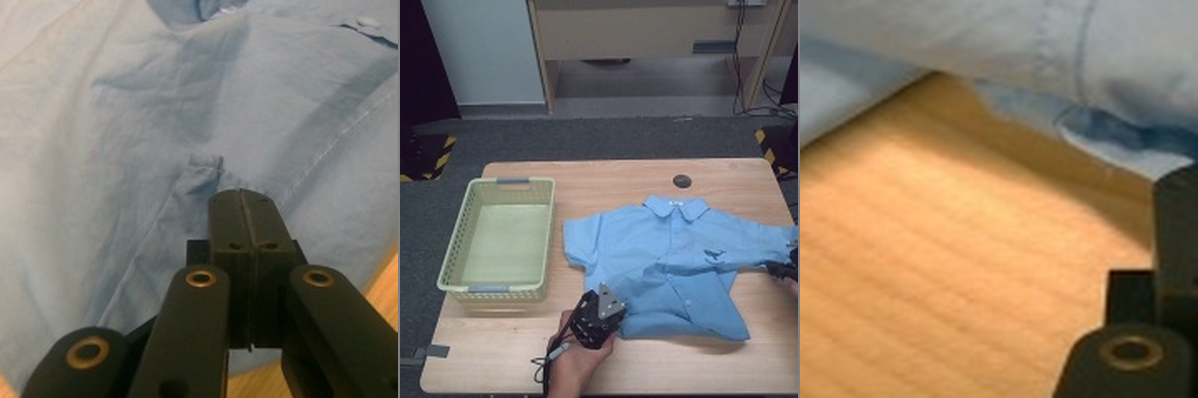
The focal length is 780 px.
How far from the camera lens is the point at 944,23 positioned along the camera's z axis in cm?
11.8

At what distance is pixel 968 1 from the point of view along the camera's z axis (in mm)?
115

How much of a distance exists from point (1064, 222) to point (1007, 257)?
1.2 cm

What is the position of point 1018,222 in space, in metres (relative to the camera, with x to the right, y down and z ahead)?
(0.004, 0.004, 0.140)

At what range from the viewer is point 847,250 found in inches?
5.73

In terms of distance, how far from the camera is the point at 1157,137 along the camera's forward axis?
0.377ft

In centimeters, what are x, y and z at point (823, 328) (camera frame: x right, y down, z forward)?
(-2.9, 2.2, 14.1)

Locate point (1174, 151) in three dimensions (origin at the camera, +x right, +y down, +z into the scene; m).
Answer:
(0.026, -0.007, 0.114)

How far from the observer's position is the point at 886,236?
14.5cm

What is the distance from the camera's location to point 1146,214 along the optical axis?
0.12 meters

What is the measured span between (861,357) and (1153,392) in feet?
0.27

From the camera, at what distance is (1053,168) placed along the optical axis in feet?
0.45

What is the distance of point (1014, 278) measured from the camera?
13.6cm

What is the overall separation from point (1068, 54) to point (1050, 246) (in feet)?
0.13

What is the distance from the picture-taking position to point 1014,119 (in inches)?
5.23

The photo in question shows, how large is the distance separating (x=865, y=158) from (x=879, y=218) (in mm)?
12

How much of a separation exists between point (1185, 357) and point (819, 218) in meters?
0.09

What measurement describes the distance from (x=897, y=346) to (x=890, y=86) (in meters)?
0.05
